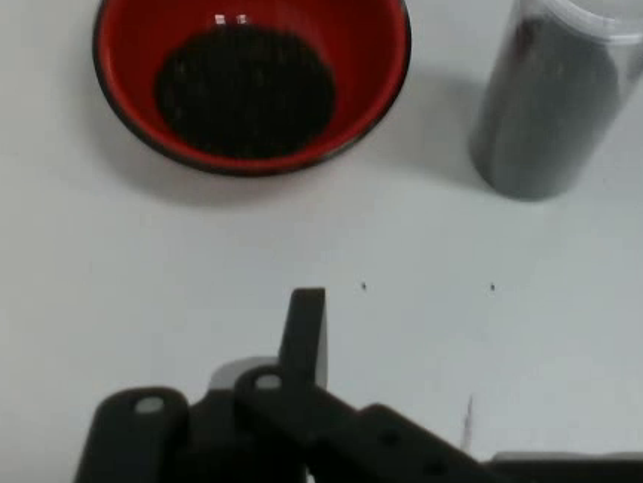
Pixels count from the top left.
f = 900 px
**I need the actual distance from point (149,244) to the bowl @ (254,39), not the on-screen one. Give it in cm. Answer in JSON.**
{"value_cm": 13.0}

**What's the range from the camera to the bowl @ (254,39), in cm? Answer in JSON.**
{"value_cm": 50.3}

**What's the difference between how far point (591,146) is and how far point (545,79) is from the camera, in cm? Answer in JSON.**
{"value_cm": 5.6}

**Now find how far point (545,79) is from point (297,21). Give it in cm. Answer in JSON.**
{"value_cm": 18.3}

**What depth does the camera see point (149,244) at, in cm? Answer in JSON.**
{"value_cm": 47.1}

